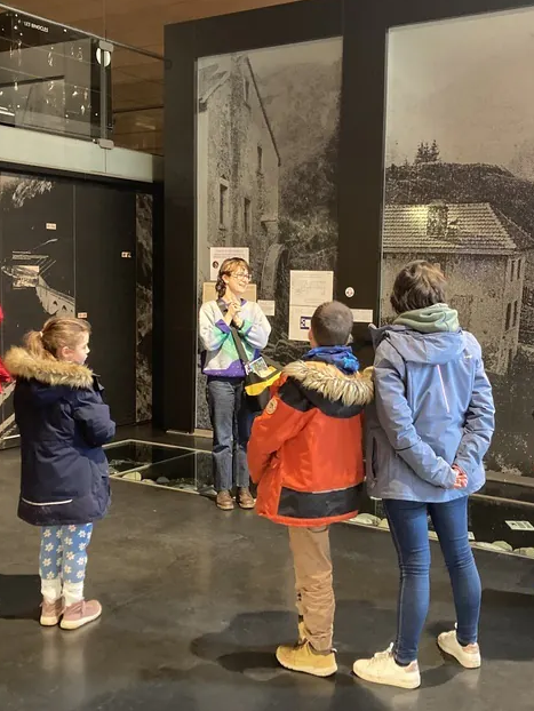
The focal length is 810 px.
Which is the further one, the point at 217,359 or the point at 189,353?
the point at 189,353

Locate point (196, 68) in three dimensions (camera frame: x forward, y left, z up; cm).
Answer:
(696, 60, 244)

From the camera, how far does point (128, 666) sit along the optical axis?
2894 mm

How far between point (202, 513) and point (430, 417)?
2.45 m

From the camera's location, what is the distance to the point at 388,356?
258 centimetres

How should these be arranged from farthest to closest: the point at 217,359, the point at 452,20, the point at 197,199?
the point at 197,199 > the point at 452,20 > the point at 217,359

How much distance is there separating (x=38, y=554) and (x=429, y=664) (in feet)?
6.87

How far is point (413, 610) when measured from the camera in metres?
2.67

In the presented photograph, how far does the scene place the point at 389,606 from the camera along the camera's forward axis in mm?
3451

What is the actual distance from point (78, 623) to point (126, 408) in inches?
176

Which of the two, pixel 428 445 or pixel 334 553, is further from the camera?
pixel 334 553

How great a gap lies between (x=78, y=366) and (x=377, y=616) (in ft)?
5.19

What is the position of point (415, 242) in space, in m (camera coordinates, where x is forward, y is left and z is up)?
(5.91, -1.08, 0.82)

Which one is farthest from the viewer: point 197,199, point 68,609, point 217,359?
point 197,199

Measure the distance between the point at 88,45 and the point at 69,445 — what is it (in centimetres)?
522

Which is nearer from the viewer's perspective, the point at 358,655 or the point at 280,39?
the point at 358,655

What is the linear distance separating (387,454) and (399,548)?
0.33 m

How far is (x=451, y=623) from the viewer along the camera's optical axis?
3251mm

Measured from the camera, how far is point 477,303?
5714 millimetres

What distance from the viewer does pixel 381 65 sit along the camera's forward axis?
234 inches

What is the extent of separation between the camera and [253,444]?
276 centimetres

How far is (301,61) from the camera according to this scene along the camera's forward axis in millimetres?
6385

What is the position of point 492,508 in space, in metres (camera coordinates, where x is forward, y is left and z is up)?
(4.98, -1.39, -0.94)
